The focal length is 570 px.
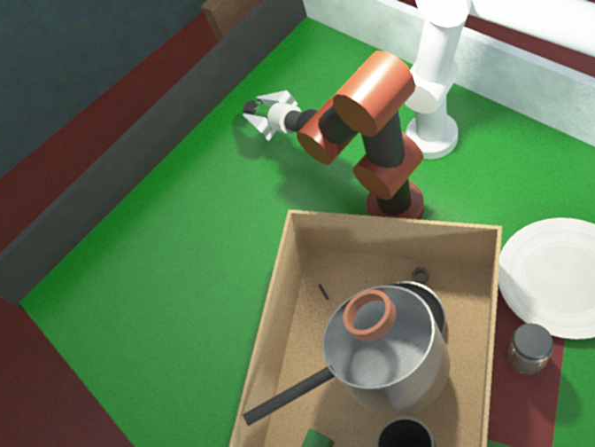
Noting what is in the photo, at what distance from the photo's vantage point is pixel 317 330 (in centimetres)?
119.2

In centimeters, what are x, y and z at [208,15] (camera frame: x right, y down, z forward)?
(-36.7, -85.4, 233.3)

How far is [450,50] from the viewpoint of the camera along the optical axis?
41.21 inches

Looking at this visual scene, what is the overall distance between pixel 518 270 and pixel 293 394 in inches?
20.37

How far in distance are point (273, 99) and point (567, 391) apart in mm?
857

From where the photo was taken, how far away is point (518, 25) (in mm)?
894

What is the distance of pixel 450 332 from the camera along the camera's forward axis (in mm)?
1128

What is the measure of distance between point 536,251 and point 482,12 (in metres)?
0.50

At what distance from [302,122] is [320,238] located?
248 mm

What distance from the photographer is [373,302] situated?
1.08 m

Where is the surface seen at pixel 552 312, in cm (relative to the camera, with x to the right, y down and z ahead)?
(48.1, 16.8, 109.9)

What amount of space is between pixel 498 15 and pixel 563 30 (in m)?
0.10

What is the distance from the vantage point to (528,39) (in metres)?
2.60

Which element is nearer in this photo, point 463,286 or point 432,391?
point 432,391

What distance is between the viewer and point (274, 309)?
1096mm

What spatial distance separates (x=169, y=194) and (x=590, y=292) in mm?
974

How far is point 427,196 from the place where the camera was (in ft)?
4.21

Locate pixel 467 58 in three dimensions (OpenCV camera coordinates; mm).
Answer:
(384, -374, 1312)

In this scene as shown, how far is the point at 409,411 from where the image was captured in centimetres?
98.1
